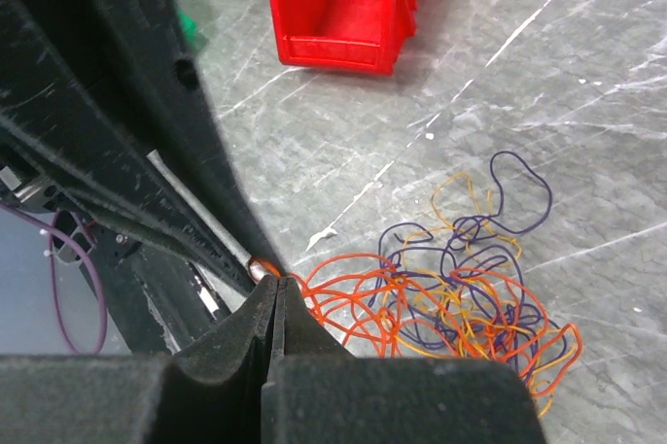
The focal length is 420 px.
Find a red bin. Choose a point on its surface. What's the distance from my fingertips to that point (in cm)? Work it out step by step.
Where the fingertips would meet: at (278, 284), depth ≈ 14.9 cm
Red bin: at (336, 43), depth ≈ 38.5 cm
Forward = object depth - fingertip depth = 38.5 - 14.9 = 23.6 cm
Right of the fingertips ≈ 4.5 cm
Down from the fingertips ≈ -19.1 cm
Total distance = √(forward² + right² + down²) = √(23.6² + 4.5² + (-19.1)²) = 30.7 cm
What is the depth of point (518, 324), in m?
0.320
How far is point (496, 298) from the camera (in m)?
0.330
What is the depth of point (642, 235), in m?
0.298
